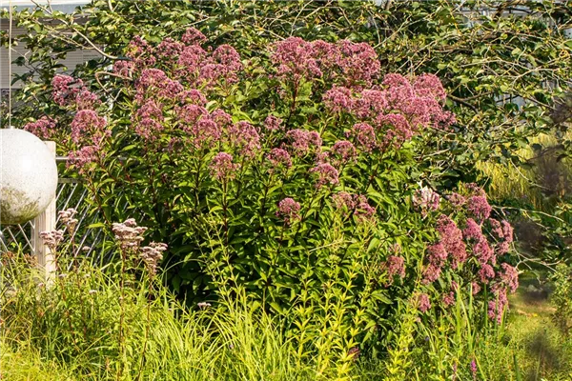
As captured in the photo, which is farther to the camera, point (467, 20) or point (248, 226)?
point (467, 20)

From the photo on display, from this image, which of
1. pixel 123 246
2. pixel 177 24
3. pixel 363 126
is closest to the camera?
pixel 123 246

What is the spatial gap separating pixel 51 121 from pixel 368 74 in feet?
8.64

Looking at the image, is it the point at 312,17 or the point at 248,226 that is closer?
the point at 248,226

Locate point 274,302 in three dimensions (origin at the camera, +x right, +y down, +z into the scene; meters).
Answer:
(-0.06, 0.58, 8.55)

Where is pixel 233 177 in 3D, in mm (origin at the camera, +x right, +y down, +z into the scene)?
(-268, -65, 8320)

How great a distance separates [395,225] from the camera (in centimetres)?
896

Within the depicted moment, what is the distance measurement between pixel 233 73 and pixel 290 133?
994mm

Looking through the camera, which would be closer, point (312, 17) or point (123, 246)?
point (123, 246)

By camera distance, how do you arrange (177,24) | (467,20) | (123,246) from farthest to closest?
(467,20)
(177,24)
(123,246)

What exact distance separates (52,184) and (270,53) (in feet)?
6.39

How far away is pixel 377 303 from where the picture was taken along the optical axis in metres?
8.97

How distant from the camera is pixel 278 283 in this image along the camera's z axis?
847 centimetres

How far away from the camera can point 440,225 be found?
29.3 feet

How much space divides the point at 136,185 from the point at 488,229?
320 cm

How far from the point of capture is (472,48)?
1218cm

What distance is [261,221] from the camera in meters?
8.40

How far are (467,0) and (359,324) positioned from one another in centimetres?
389

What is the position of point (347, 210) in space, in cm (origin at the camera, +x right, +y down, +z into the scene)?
(31, 10, 833)

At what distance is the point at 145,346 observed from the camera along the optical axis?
23.9 feet

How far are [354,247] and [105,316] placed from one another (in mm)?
1331

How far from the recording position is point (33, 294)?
8.89 m

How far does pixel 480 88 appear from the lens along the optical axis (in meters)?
10.9
